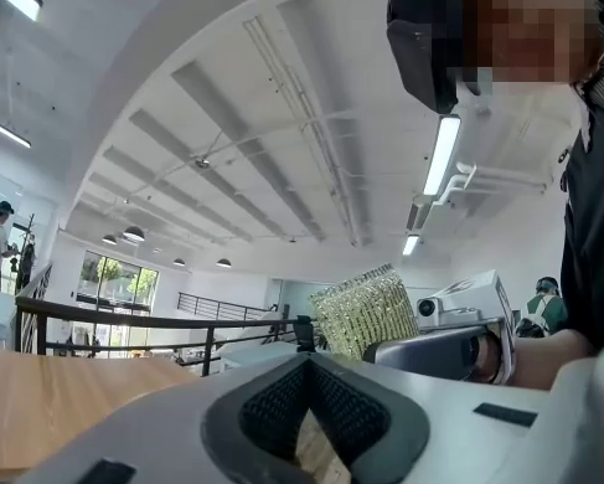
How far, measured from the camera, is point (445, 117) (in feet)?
3.909

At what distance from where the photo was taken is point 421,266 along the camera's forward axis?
4773mm

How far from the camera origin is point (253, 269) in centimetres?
687.6

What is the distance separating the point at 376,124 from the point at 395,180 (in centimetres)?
116.0

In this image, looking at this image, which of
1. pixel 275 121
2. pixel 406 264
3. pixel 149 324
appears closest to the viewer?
pixel 149 324

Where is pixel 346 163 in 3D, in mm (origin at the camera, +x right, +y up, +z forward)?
(675, 1225, 2771)

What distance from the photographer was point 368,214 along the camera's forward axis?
414.9 cm

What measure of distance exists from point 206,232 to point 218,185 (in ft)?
11.257

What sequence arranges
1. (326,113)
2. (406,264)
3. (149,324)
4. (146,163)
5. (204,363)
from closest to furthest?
(149,324)
(204,363)
(326,113)
(146,163)
(406,264)

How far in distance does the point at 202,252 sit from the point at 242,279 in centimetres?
250.8

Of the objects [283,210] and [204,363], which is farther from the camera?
[283,210]

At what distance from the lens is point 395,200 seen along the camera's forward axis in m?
3.432

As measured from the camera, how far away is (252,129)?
99.52 inches

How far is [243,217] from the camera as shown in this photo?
567.3 centimetres

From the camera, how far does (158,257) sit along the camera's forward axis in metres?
6.722

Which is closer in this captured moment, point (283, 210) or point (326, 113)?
point (326, 113)

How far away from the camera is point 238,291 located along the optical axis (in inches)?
269.41

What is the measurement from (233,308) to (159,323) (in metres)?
6.092

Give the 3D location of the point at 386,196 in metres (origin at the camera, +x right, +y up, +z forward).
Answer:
(1.609, 0.899, 3.404)

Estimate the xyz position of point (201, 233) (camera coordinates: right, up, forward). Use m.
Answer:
(-3.751, 0.357, 6.604)

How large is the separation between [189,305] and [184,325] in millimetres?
7300

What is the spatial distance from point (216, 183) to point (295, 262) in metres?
3.639

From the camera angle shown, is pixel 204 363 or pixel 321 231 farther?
pixel 321 231
